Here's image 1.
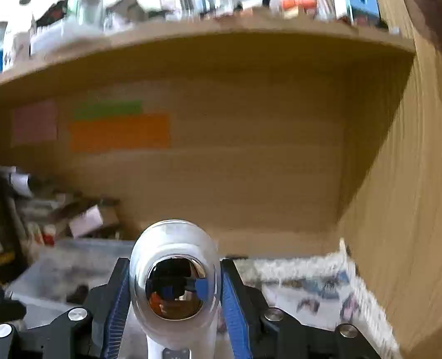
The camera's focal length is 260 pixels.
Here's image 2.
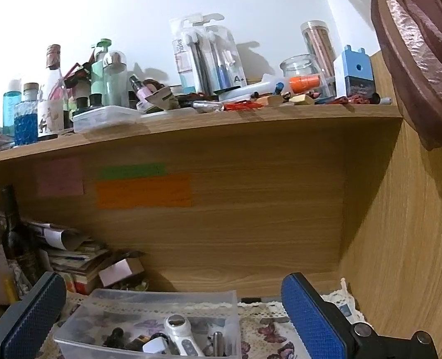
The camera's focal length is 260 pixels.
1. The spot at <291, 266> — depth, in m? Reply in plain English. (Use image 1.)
The spot at <291, 266> sits about 0.405 m away.
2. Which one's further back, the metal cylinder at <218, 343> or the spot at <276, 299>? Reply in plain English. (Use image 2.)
The spot at <276, 299>, by depth.
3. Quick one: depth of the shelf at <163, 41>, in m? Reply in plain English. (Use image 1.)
Roughly 0.215 m.
